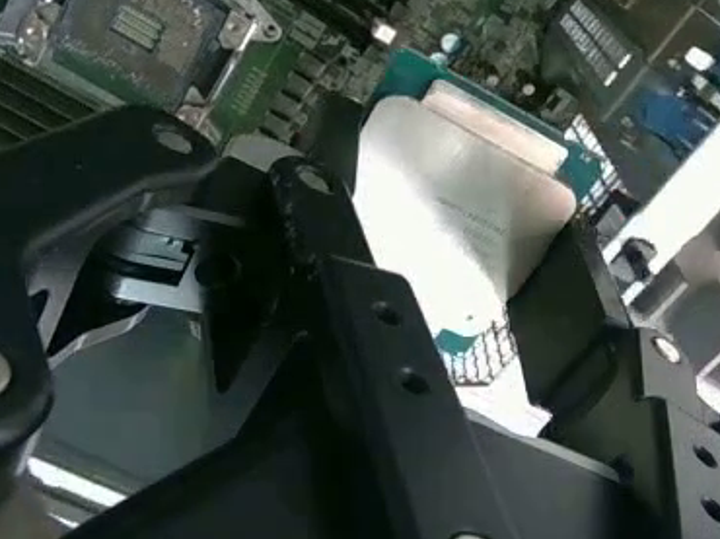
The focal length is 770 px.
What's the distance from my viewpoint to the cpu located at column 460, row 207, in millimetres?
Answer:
140 millimeters
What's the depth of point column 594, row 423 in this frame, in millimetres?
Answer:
110 millimeters
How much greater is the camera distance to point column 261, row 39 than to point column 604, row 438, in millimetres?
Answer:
217 millimeters
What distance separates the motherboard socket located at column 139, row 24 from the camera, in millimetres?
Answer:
320 millimeters
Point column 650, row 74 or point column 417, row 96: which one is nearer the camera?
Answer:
point column 417, row 96
